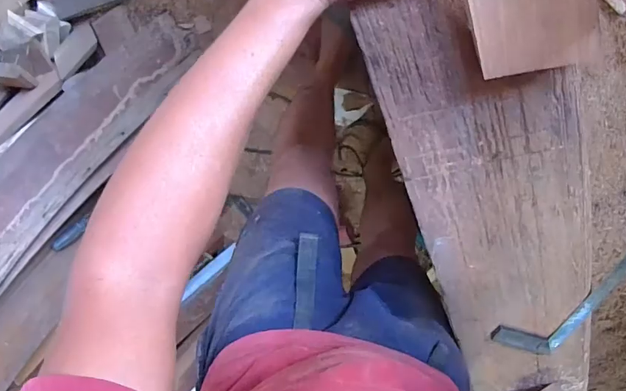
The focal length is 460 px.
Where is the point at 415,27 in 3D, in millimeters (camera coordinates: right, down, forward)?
(88, -152, 382)

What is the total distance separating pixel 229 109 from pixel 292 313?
297 millimetres

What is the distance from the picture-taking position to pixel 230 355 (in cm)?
49.7

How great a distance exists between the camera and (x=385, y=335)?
55.5 centimetres

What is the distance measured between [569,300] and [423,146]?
1.023 feet

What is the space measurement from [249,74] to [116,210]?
13.1cm

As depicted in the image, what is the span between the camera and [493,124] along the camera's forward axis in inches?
16.44

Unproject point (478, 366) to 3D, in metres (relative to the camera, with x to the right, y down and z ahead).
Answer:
(0.241, 0.261, 0.617)

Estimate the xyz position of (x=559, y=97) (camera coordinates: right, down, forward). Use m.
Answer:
(0.235, -0.098, 0.386)

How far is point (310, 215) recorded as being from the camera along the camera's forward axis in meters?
0.622

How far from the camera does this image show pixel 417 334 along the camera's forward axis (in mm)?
584

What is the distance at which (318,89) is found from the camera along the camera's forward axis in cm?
90.2

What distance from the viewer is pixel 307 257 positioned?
1.858ft

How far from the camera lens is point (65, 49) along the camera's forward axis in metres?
1.116

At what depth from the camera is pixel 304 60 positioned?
1150 mm
